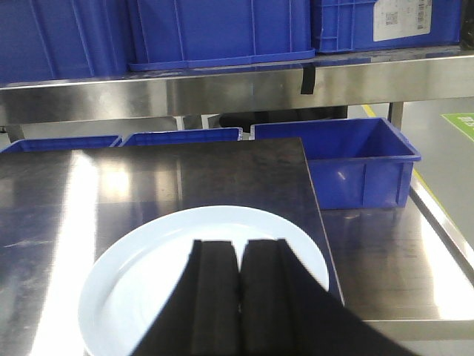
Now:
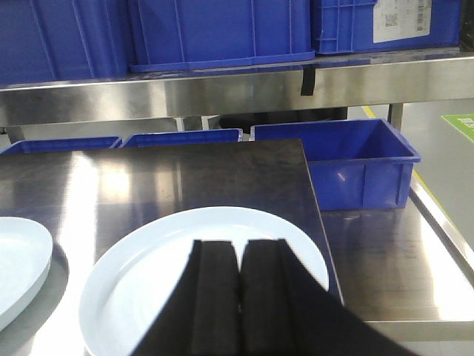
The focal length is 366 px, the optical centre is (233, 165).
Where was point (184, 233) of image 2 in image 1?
[183, 233]
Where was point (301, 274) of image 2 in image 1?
on the gripper
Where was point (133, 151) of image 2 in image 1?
[133, 150]
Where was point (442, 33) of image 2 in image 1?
[443, 31]
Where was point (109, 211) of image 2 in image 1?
[109, 210]
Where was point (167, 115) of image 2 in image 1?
[166, 114]
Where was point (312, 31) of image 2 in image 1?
[313, 30]
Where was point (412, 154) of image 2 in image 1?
[413, 153]
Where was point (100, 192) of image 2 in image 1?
[100, 191]
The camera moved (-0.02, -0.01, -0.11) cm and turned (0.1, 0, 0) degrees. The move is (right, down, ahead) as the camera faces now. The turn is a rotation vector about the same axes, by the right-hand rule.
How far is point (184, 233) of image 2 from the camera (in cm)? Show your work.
Match in image 1: (183, 233)
Lens distortion: small
Without the rotation = (183, 233) rotated by (-0.1, 0, 0) degrees = (183, 234)
Parallax in x = 183 − 184 = -1 px, too small to triangulate
Estimated depth ≈ 35.4 cm
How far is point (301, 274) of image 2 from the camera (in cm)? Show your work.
Match in image 1: it moves with the camera, so can't triangulate
Estimated depth ≈ 9.3 cm
